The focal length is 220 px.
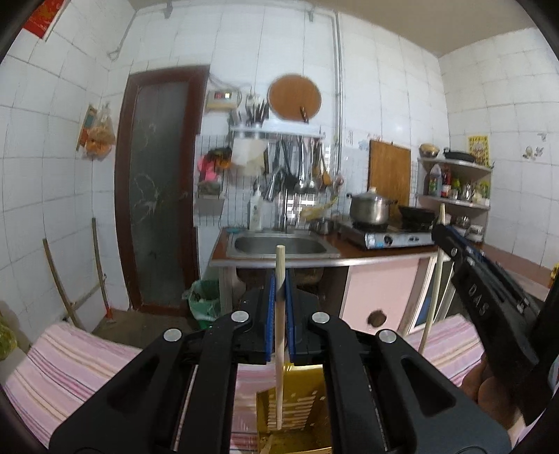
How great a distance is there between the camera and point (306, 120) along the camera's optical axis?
4.356 feet

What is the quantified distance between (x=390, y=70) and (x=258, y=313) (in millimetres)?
2122

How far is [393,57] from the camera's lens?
1.338m

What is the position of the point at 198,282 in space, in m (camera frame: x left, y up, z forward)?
(0.528, -0.396, 1.311)

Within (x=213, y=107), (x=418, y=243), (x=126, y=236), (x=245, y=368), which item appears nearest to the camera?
(x=245, y=368)

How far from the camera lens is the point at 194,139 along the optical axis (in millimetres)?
1258

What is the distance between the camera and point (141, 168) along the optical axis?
1.240 m

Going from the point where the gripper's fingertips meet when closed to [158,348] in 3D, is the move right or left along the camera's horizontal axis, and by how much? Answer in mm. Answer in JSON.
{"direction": "left", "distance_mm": 41}

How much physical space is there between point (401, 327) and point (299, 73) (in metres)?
1.933

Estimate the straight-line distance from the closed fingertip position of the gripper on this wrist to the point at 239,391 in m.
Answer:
0.274

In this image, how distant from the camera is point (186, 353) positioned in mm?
61

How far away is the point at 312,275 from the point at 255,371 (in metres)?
0.741

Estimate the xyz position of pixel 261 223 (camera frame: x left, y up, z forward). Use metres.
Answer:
(0.116, -0.008, 1.369)

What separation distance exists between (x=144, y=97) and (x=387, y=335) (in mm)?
1745

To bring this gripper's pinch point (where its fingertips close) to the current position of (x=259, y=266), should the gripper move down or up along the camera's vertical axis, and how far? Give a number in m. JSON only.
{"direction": "down", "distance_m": 0.142}

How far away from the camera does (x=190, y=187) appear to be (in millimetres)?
1320

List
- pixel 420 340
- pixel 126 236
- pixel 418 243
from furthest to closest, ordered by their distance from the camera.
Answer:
1. pixel 126 236
2. pixel 418 243
3. pixel 420 340

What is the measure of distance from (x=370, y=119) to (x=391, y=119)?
0.225 metres

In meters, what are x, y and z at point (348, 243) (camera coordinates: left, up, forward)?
(-0.387, -0.117, 1.173)

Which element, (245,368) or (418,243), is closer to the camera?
(245,368)

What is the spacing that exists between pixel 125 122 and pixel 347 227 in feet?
5.515

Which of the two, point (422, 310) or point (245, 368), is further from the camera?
point (422, 310)

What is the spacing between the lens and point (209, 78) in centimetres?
117.5

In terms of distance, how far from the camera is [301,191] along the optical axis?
1301 millimetres

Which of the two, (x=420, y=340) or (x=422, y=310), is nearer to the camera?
(x=420, y=340)

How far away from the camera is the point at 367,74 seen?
52.71 inches

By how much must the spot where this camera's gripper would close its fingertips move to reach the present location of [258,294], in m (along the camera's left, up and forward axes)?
(0.010, 0.001, -0.035)
